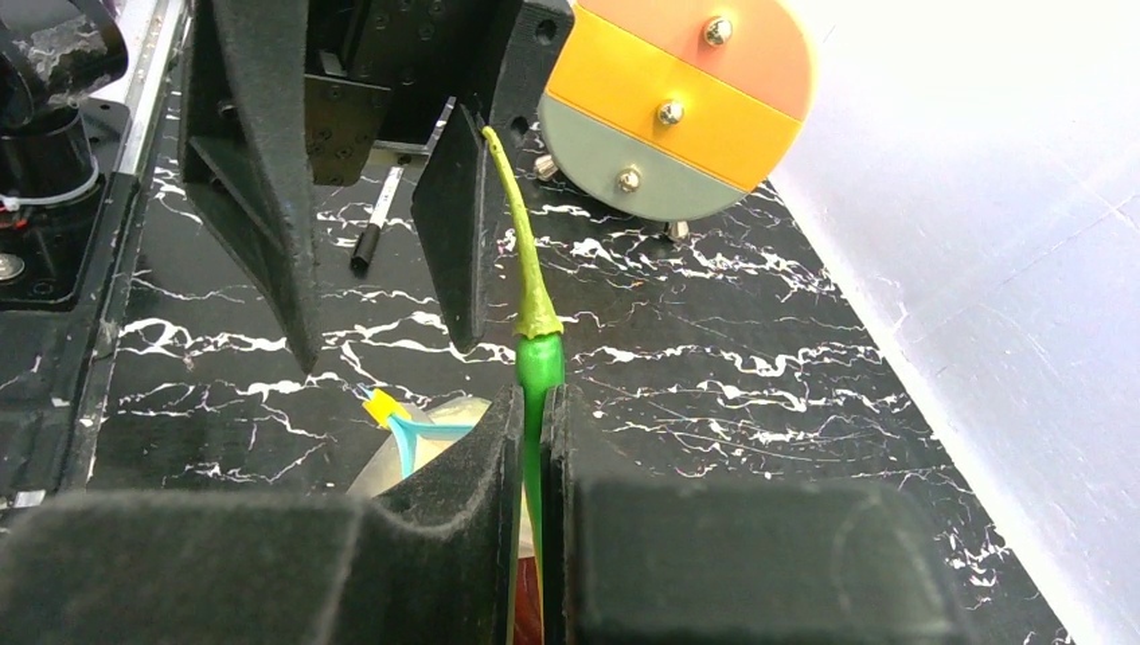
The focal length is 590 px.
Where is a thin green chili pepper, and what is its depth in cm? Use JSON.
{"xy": [539, 363], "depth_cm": 13.9}
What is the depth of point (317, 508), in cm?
3.3
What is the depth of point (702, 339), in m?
0.546
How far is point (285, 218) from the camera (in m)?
0.163
